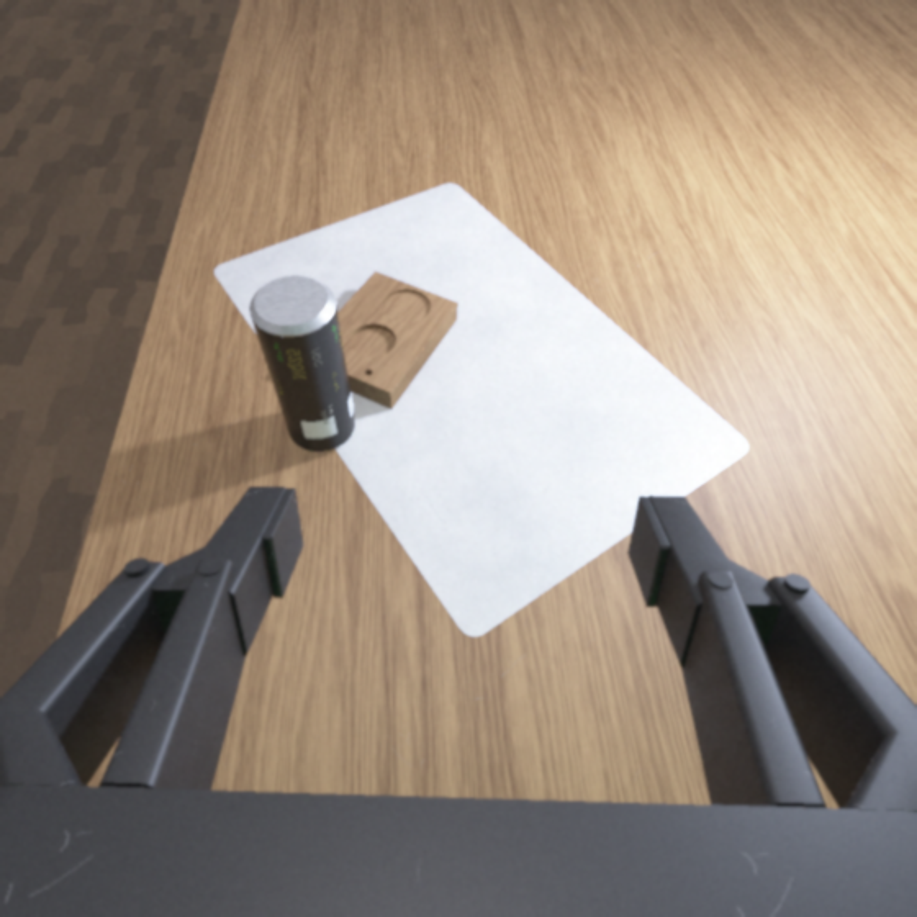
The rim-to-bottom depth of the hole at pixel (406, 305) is 3 mm.
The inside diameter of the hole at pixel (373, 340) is 39 mm.
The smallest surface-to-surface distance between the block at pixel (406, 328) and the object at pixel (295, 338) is 16 mm.
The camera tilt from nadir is 34 deg.
